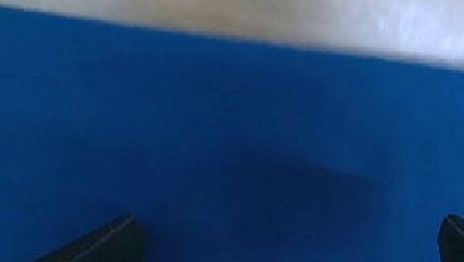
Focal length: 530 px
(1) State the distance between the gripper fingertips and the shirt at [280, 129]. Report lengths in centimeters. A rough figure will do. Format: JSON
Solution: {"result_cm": 3}
